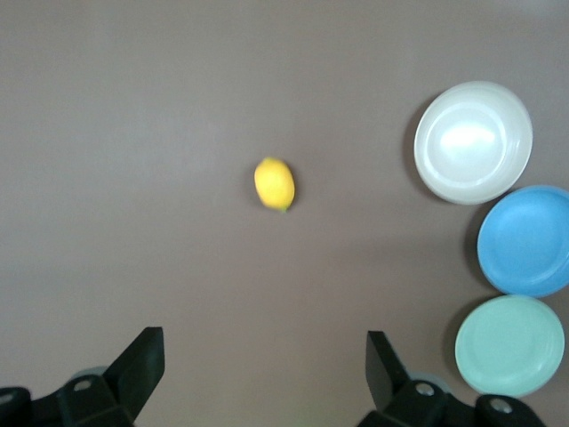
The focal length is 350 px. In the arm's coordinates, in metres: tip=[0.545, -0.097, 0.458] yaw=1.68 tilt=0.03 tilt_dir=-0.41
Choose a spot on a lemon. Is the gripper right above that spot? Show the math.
Lemon: pixel (274, 183)
Going straight down, the gripper lands at: (285, 222)
Error right in the image ≈ -0.015 m
Error up in the image ≈ 0.072 m
Image right, in the arm's axes = (cos(yaw), sin(yaw)) = (cos(1.68), sin(1.68)) = (-0.109, 0.994)
Image up, in the arm's axes = (-sin(yaw), cos(yaw)) = (-0.994, -0.109)
Move = error right · image right + error up · image up = -0.015 · (-0.109, 0.994) + 0.072 · (-0.994, -0.109) = (-0.070, -0.023) m
Target = tip + move = (0.545, -0.097) + (-0.070, -0.023) = (0.475, -0.120) m
Length of the move = √((-0.070)² + (-0.023)²) = 0.074 m
Lined up (within 0.02 m)? 0.074 ≥ 0.02, so no
